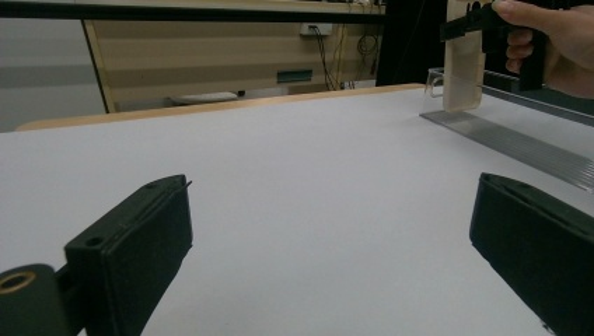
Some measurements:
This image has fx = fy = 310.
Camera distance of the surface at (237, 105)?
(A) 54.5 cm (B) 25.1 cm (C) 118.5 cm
A
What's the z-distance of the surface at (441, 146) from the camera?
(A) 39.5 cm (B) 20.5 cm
A
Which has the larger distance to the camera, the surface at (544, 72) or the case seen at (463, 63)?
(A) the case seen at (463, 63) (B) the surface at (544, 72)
A
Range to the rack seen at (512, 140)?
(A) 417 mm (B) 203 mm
A
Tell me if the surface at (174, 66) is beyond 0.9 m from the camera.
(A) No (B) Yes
B
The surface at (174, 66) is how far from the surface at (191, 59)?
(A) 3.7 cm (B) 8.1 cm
B
